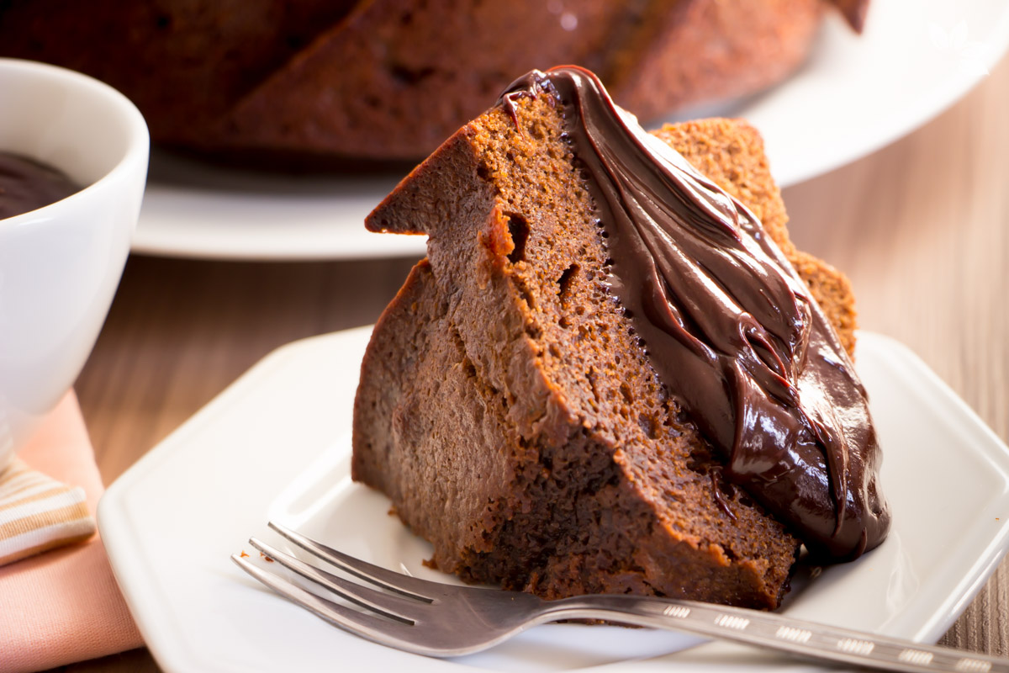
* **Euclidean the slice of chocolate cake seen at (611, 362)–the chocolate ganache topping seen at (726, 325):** 0.8 inches
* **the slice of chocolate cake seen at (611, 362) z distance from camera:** 10.7 inches
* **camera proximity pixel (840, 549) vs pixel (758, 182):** pixel (840, 549)
